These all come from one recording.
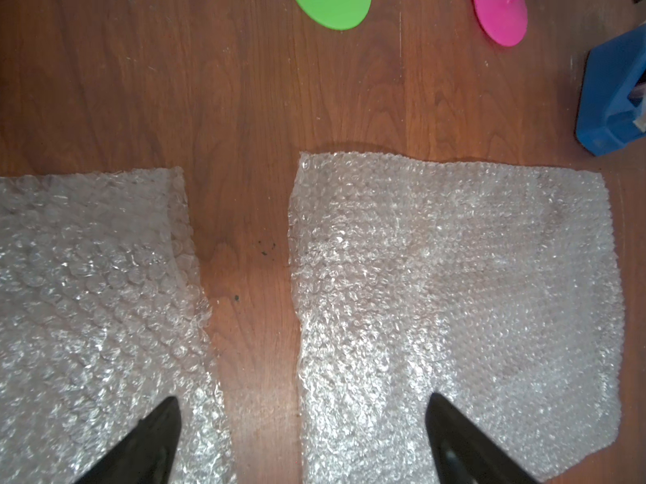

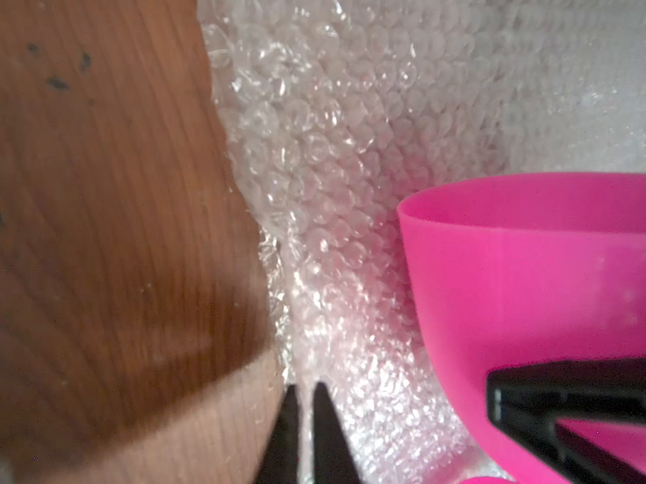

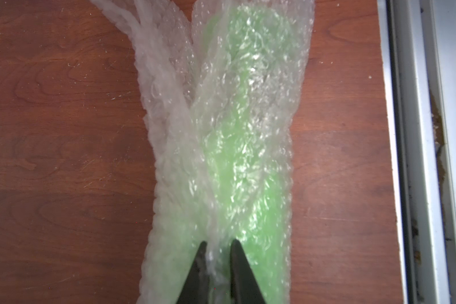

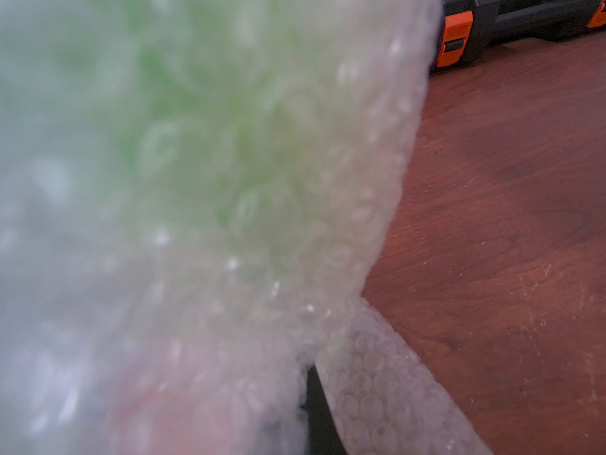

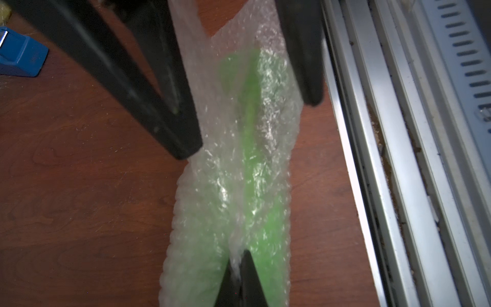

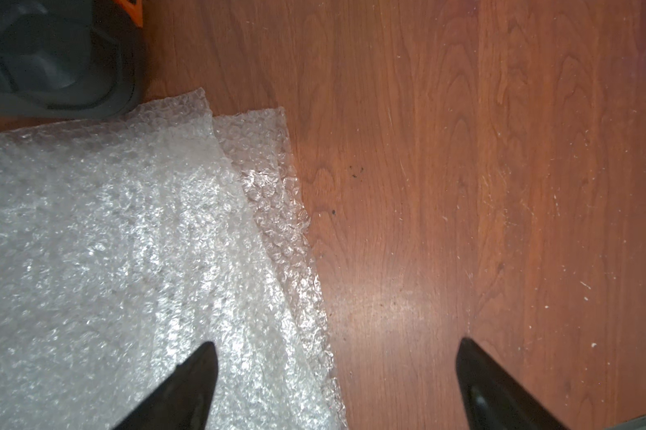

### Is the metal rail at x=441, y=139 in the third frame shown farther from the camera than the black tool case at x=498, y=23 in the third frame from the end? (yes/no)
No

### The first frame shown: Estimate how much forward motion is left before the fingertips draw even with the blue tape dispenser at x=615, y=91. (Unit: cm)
25.5

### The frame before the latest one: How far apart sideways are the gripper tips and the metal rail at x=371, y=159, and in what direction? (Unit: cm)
right by 13.0

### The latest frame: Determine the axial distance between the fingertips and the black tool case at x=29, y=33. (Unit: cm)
6.8

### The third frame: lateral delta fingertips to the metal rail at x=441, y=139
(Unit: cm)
right by 18.2

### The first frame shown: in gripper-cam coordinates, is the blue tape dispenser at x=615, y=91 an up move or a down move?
up

